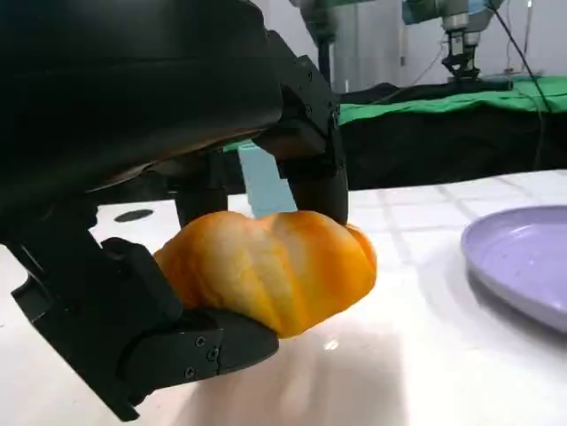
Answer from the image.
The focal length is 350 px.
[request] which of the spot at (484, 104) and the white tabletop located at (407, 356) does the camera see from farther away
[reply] The spot at (484, 104).
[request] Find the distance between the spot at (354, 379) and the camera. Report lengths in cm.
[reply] 18.5 centimeters.
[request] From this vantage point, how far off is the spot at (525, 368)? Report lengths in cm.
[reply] 17.8 centimeters.
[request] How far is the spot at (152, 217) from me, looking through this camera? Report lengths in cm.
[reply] 52.1 centimeters.
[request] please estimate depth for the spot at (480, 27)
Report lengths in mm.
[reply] 1176 millimeters.
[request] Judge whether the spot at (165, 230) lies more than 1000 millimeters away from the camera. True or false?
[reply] False.
